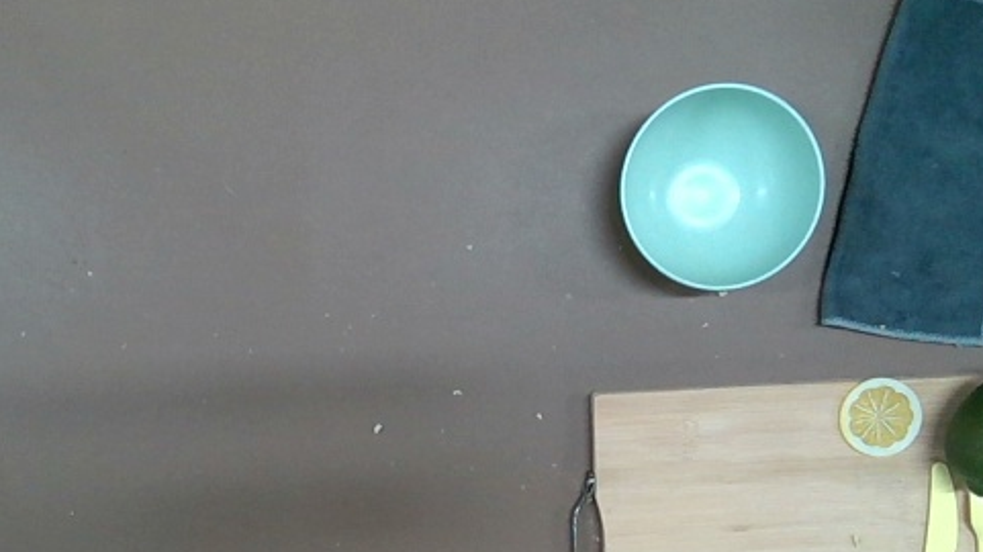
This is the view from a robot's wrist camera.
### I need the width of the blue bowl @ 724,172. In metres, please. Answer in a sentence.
The blue bowl @ 724,172 is approximately 0.131 metres in width.

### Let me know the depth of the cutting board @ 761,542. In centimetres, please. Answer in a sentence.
Seen from the camera, the cutting board @ 761,542 lies at a depth of 58.9 centimetres.

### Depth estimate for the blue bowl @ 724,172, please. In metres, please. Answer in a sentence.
Seen from the camera, the blue bowl @ 724,172 lies at a depth of 0.552 metres.

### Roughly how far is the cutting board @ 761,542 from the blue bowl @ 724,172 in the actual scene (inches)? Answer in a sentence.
In the real scene, the cutting board @ 761,542 and the blue bowl @ 724,172 are separated by 10.7 inches, point to point.

